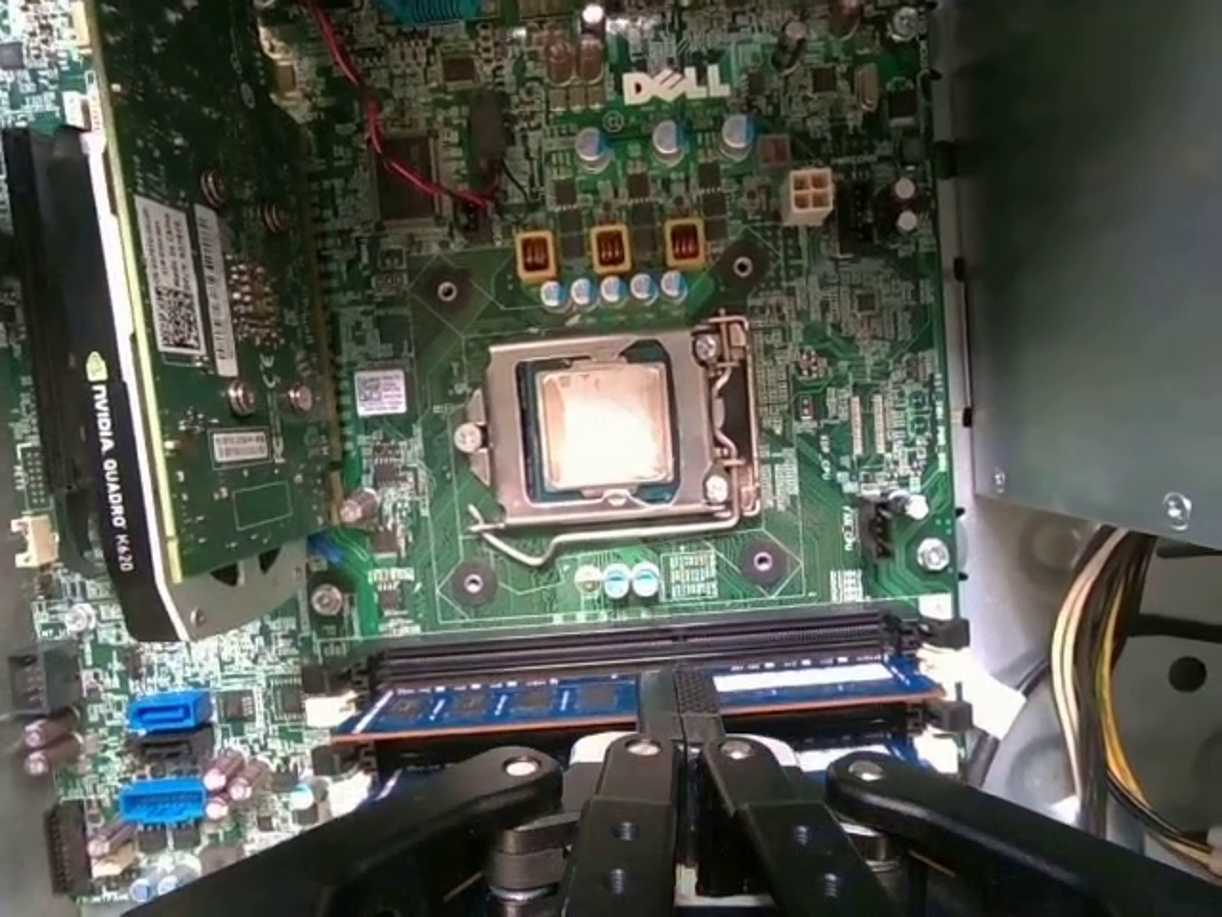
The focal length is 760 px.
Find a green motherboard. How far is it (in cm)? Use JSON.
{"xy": [690, 291], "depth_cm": 19.0}
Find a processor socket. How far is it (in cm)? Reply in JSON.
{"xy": [575, 425], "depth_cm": 18.9}
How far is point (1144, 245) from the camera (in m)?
0.129
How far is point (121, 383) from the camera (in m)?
0.124
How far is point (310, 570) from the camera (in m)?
0.198
